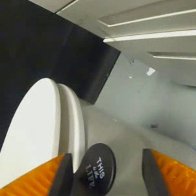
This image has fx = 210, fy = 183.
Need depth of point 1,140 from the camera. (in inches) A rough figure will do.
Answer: 46 inches.
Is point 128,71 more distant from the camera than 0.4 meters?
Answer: Yes.
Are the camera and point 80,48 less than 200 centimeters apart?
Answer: Yes.
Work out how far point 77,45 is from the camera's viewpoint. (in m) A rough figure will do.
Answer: 1.10 meters.
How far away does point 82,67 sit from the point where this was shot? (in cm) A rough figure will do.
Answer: 120 centimeters.
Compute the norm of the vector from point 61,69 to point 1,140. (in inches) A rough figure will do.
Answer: 24 inches.
